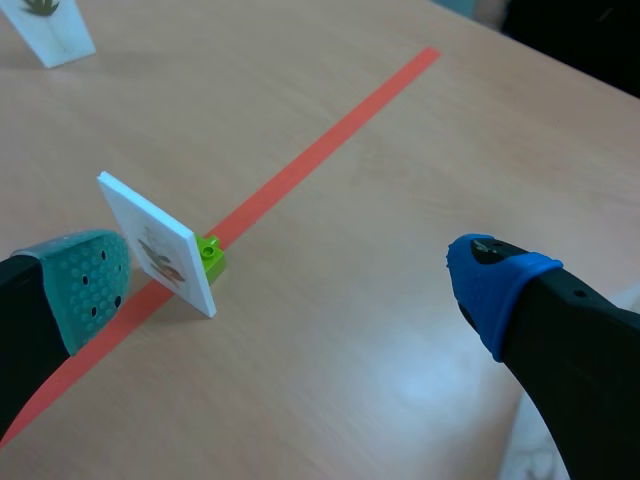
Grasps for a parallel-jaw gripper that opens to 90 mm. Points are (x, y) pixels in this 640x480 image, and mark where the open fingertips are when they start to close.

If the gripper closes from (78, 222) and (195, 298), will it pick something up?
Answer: No

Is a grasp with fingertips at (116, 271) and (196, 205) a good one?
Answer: Yes

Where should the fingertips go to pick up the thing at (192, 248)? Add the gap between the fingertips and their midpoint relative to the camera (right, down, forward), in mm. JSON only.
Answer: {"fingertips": [[98, 204], [215, 274]], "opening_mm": 85, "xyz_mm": [-98, 0, 223]}

